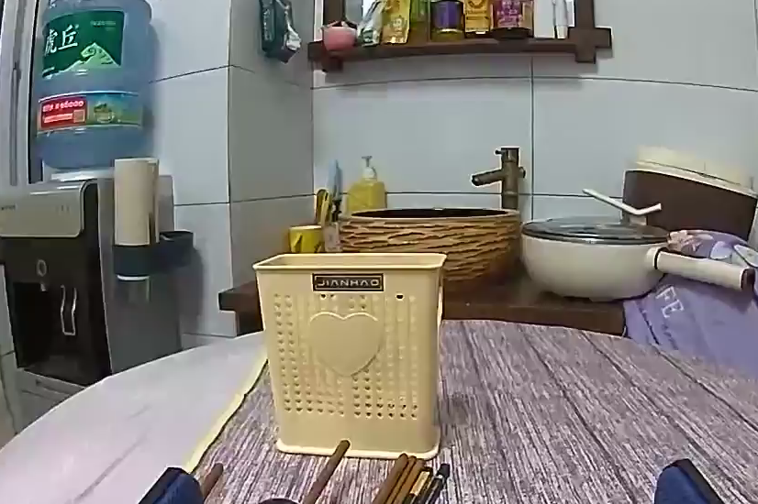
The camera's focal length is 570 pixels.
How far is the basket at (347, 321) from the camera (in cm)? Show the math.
Physical size ≈ 13.3 cm
Edges: (267, 355), (438, 355)
Size in pixels = 438 − 267 = 171 px
Depth = focal length × physical size ÷ size in pixels = 570 × 13.3 ÷ 171 = 44.3 cm
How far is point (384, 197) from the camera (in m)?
1.445
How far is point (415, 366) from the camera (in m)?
0.418
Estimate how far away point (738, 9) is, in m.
1.129
